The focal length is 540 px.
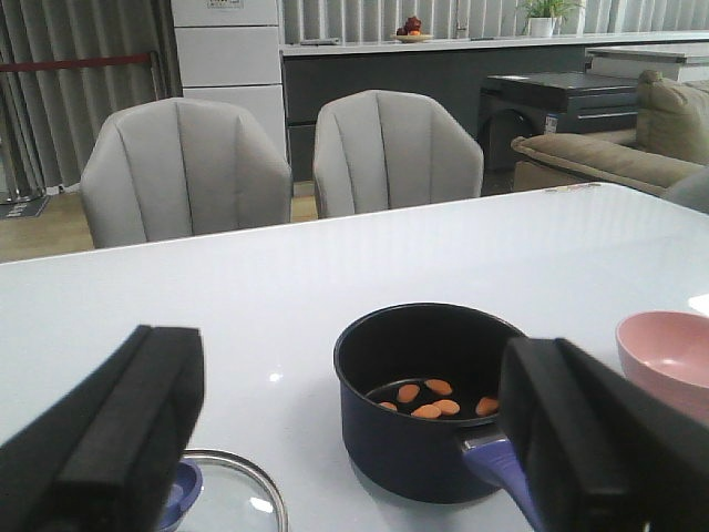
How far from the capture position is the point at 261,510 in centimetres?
41.4

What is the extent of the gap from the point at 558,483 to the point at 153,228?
54.34 inches

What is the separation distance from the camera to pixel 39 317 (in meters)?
0.693

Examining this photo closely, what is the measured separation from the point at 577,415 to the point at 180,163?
1.393 meters

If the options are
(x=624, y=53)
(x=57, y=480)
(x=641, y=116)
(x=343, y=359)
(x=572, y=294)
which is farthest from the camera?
(x=624, y=53)

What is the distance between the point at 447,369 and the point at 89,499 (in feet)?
1.620

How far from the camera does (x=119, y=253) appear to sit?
87.6 centimetres

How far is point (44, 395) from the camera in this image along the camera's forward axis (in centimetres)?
54.9

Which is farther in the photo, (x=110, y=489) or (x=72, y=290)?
(x=72, y=290)

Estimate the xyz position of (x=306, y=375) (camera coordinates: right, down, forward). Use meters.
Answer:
(-0.051, 0.140, 0.568)

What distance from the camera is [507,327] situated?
48.3 cm

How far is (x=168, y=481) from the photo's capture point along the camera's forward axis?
89 millimetres

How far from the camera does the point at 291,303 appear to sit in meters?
0.715

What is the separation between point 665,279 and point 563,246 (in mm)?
155

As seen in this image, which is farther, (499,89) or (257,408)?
(499,89)

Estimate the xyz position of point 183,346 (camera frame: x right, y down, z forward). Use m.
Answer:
(-0.031, 0.019, 0.099)

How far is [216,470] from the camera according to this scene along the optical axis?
452mm

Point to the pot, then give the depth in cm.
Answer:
(427,400), 52.1 cm
